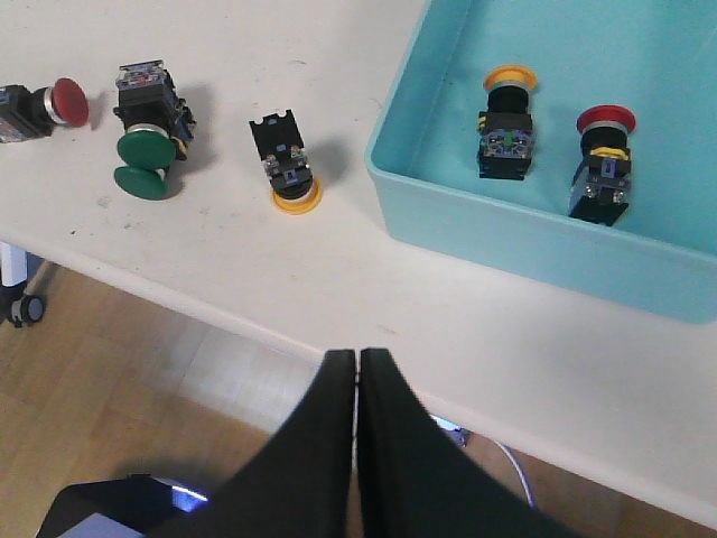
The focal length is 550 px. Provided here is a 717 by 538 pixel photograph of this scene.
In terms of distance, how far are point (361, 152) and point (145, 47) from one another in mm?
222

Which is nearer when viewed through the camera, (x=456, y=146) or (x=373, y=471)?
(x=373, y=471)

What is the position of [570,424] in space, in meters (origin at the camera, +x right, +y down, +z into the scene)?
(0.133, 0.104, 0.344)

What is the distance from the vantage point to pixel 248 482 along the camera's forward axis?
0.067 m

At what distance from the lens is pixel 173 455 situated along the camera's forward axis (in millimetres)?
1046

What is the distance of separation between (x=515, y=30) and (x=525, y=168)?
143 mm

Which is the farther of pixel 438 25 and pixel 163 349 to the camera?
pixel 163 349

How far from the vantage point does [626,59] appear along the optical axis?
444mm

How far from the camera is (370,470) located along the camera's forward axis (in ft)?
0.289

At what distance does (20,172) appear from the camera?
441 millimetres

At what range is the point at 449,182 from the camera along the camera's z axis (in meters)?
0.413

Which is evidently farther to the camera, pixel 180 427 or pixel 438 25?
pixel 180 427

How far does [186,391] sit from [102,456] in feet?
0.619

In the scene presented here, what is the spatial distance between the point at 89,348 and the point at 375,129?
1.031m

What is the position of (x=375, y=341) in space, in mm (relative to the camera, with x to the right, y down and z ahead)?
(14, 58, 372)

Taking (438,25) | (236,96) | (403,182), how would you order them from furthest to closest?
(236,96)
(438,25)
(403,182)

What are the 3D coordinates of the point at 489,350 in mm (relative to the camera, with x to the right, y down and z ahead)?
(89, 62, 365)

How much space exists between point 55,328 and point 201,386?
348mm

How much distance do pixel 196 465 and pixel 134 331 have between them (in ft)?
1.000

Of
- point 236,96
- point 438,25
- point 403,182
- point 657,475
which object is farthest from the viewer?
point 236,96

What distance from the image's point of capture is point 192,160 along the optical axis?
43.6cm

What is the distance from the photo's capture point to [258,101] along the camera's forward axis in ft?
1.502

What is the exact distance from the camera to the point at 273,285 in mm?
390
